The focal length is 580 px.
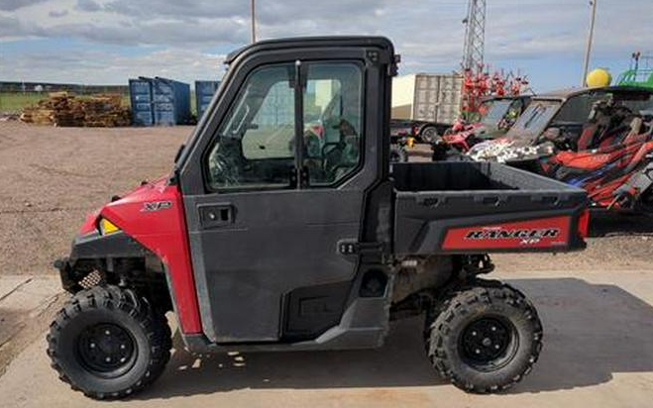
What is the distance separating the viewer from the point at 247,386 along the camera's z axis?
3.82 meters

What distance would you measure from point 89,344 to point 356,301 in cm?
171

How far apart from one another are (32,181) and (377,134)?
34.7ft

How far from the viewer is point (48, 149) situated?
17924mm

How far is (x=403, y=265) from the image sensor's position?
12.0ft

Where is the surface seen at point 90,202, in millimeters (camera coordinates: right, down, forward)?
(-3995, -25, 9820)

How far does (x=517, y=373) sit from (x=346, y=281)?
126 centimetres

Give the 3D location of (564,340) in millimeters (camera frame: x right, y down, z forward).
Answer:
(1849, 1059, 4499)

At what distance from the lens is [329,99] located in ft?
10.9

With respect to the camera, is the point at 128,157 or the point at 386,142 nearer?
the point at 386,142

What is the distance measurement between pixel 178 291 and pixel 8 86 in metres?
69.4

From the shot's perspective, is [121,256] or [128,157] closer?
[121,256]

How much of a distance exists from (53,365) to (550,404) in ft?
10.2

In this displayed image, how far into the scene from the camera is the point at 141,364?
3.61m

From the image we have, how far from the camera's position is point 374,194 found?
11.1ft

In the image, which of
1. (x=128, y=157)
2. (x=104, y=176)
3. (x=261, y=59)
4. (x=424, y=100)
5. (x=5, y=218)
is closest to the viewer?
(x=261, y=59)

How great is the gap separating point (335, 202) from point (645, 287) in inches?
154

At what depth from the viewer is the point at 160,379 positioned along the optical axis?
3.89m

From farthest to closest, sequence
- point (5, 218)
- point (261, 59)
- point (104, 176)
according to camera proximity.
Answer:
point (104, 176), point (5, 218), point (261, 59)

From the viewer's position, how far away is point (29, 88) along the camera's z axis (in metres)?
60.8

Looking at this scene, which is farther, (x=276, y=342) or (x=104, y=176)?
(x=104, y=176)

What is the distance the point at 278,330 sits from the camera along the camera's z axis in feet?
11.6

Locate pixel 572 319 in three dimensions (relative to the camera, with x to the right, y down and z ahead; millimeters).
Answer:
(2082, 978, 4901)
